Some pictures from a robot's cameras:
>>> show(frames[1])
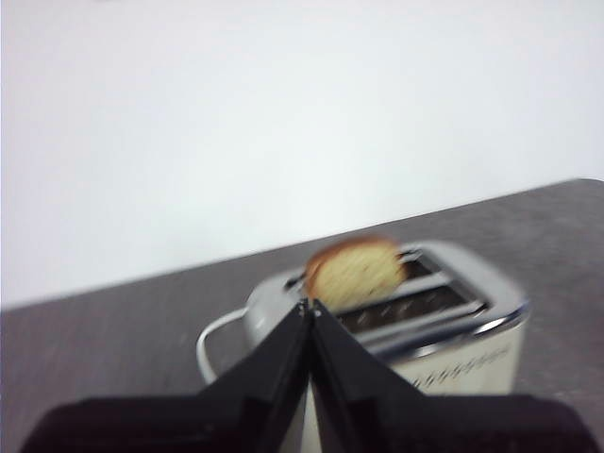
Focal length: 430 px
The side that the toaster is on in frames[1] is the right.
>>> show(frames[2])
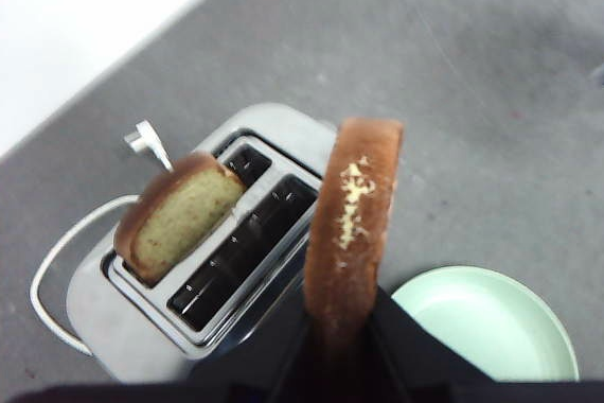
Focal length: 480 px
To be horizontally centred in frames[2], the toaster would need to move right.
